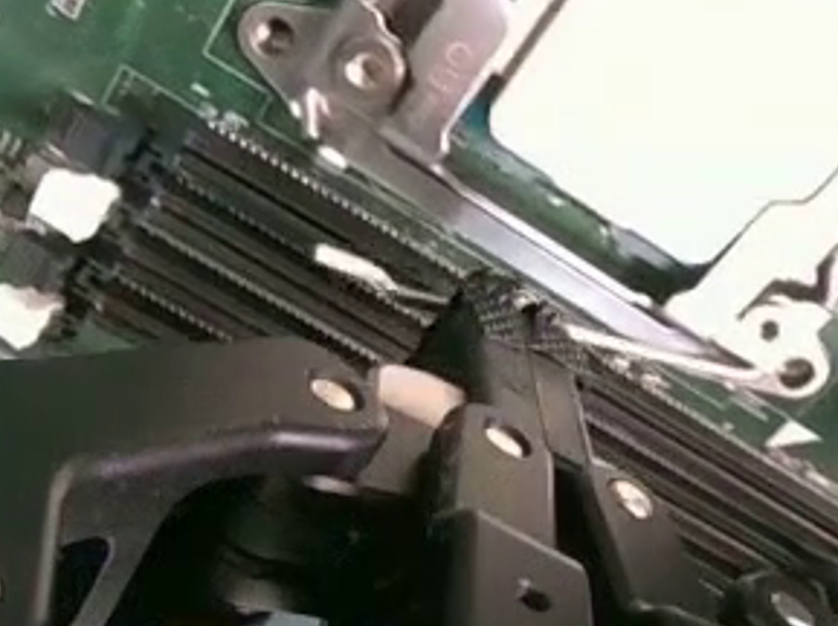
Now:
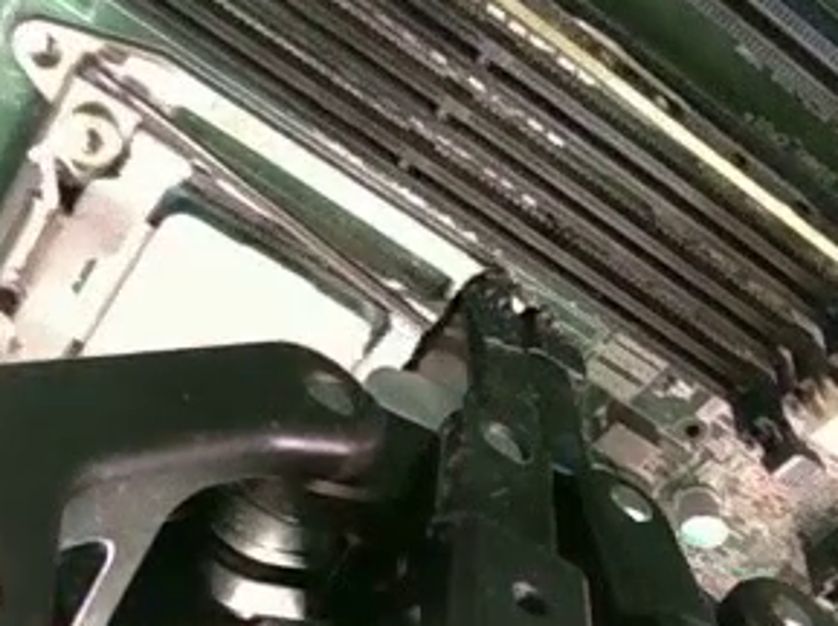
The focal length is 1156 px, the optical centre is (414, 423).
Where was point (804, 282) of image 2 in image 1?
out of view
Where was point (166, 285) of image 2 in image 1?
out of view
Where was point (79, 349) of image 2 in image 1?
[495, 87]
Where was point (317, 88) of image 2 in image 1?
out of view
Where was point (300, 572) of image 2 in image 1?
moved
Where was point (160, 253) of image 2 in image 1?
out of view
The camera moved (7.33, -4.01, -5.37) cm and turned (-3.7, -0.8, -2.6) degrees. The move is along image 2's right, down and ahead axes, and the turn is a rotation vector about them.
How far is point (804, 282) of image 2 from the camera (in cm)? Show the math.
Match in image 1: out of view, so can't triangulate
Estimated depth ≈ 18.2 cm
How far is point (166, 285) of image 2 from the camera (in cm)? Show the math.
Match in image 1: out of view, so can't triangulate
Estimated depth ≈ 18.9 cm
